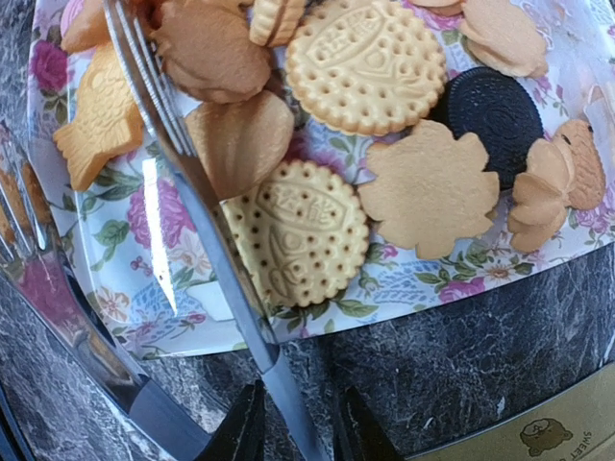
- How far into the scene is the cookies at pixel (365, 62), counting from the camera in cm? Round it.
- 9 centimeters
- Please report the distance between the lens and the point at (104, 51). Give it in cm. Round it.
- 9 centimeters
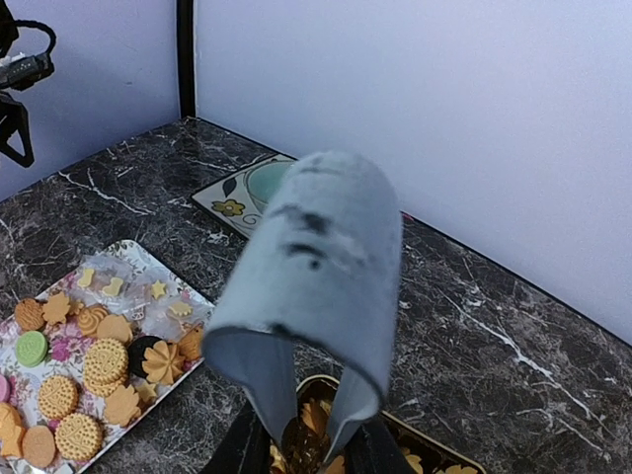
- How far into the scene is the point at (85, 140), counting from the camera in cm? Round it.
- 61 centimeters
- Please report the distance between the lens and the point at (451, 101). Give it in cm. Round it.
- 43 centimeters
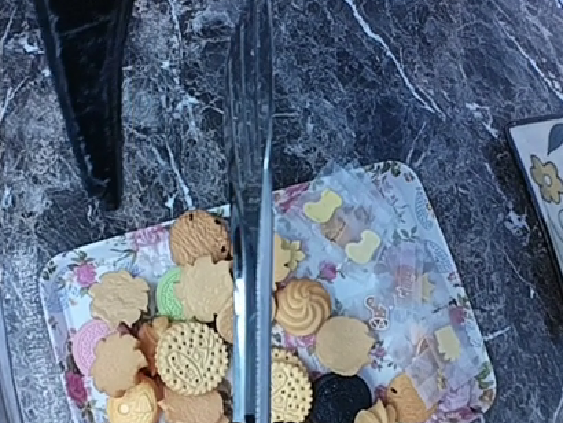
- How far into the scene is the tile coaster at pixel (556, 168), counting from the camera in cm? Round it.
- 40 centimeters
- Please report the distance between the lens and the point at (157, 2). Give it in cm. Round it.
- 40 centimeters
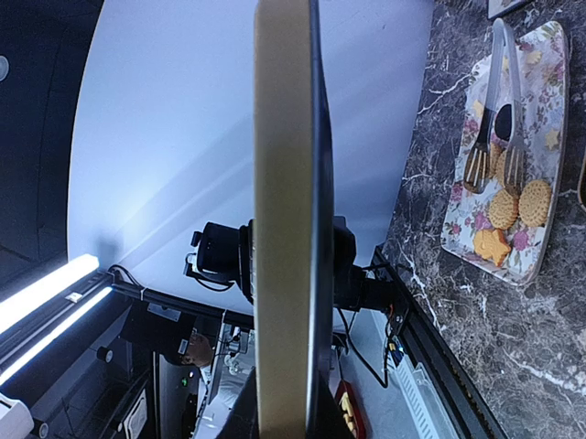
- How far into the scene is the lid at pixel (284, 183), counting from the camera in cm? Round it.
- 5 centimeters
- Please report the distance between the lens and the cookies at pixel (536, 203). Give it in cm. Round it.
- 24 centimeters
